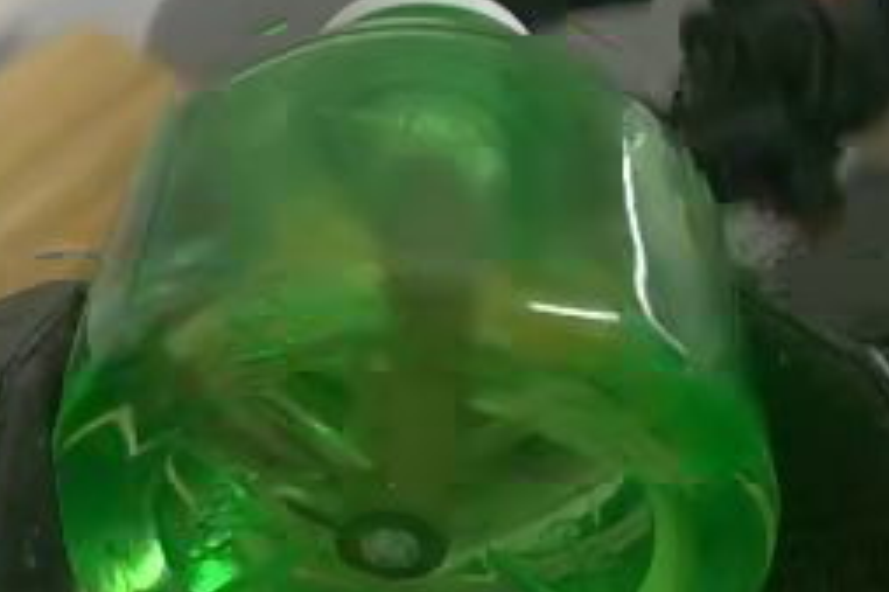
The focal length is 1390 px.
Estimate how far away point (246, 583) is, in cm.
9.3
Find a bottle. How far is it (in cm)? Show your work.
Location: (411, 380)
Edge pixels: (55, 448), (733, 302)
Size in the image = sqrt((733 - 55)^2 + (448 - 302)^2) = 694 px
Actual size ≈ 4.3 cm
Distance = focal length * actual size / size in the image = 1390 * 4.3 / 694 = 8.6 cm
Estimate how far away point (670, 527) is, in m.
0.085
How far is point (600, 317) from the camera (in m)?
0.078
